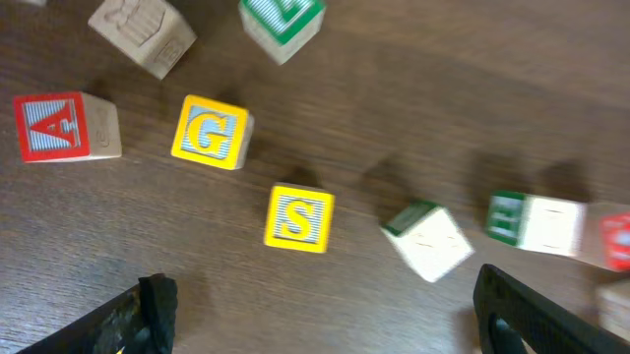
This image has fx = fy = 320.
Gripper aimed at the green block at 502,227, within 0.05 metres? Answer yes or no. no
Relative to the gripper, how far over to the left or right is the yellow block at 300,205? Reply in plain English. Approximately 0.007 metres to the left.
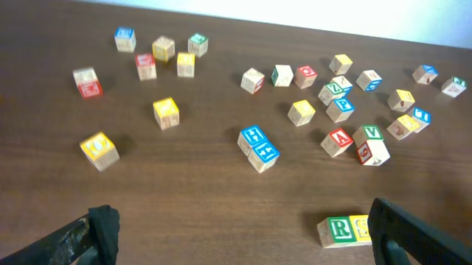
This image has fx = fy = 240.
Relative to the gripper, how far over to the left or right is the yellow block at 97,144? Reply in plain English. Approximately 0.178 metres to the left.
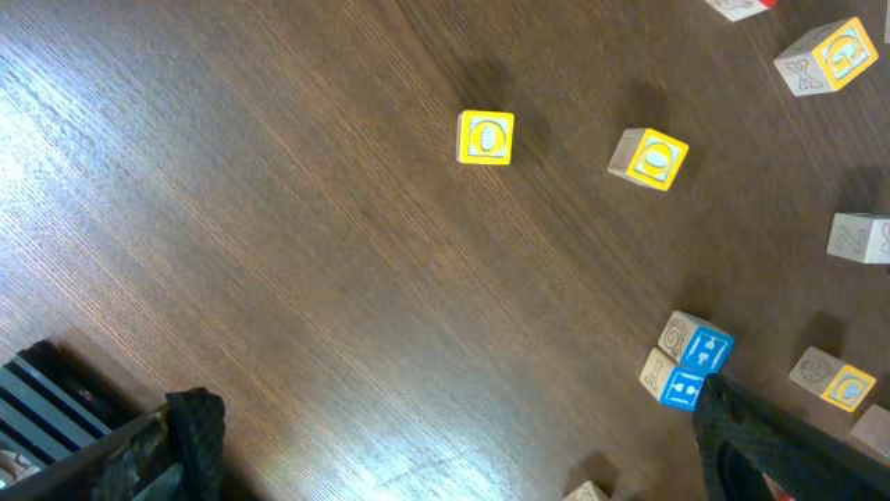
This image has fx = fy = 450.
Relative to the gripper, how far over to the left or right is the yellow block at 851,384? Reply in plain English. Approximately 0.294 metres to the right.
